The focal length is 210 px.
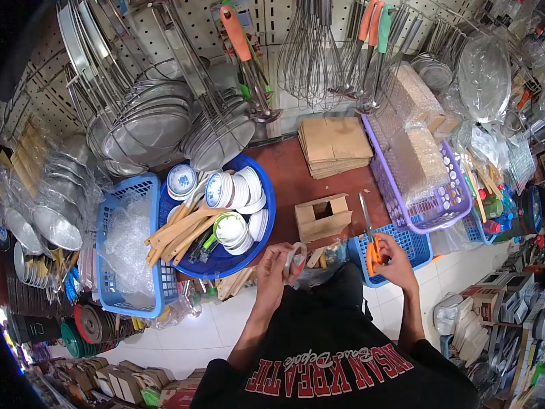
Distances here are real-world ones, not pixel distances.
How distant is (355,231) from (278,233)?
25.6 centimetres

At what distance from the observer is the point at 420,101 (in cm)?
34.1

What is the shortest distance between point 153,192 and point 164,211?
7.3 centimetres

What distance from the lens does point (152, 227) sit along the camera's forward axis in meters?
0.50

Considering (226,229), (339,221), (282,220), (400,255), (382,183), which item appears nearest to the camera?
(400,255)

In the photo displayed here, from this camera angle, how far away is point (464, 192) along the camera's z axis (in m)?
0.49

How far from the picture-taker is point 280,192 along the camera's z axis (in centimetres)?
70.3

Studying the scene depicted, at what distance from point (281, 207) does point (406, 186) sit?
1.297 ft

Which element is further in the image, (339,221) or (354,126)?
(354,126)

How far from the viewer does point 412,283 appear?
1.157 feet

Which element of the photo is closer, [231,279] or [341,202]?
[341,202]

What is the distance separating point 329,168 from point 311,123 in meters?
0.16

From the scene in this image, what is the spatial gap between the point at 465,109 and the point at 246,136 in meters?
0.60

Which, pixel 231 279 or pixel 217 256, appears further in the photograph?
pixel 231 279

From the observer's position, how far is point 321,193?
668 millimetres

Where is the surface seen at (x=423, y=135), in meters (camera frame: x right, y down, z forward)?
(0.370, -0.176, 0.401)

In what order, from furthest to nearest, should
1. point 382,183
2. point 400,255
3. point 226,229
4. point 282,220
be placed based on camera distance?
point 282,220 → point 382,183 → point 226,229 → point 400,255

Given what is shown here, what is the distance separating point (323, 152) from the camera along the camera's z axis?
0.60 m

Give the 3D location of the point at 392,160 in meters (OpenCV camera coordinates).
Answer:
(0.338, -0.128, 0.516)

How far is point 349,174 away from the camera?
0.67 metres

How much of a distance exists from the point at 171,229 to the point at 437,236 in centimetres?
128.7

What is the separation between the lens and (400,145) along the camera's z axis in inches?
17.98

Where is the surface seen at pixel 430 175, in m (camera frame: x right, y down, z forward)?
(0.358, -0.068, 0.375)
